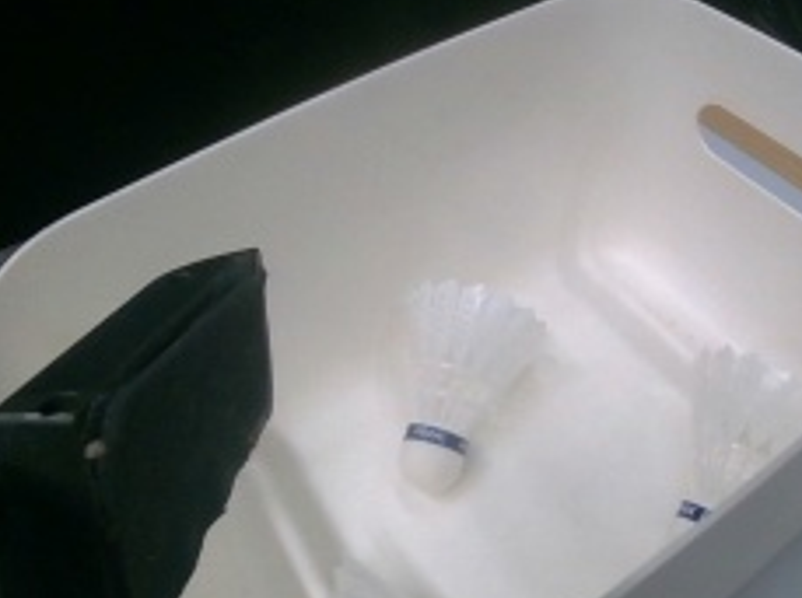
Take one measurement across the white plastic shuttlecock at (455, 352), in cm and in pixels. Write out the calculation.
Real span ≈ 7.8 cm
Opposite edges: (407, 430), (494, 290)
Span in pixels = √((494 - 407)² + (430 - 290)²) = 165 px
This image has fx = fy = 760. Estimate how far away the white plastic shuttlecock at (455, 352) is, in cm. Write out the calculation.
Distance = focal length · real span / span in pixels = 760 · 7.8 / 165 = 35.9 cm
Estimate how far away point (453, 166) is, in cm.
31.5
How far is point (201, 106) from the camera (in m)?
1.210
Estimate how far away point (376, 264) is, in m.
0.319
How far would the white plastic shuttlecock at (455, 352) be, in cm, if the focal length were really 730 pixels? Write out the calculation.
Distance = focal length · real span / span in pixels = 730 · 7.8 / 165 = 34.5 cm
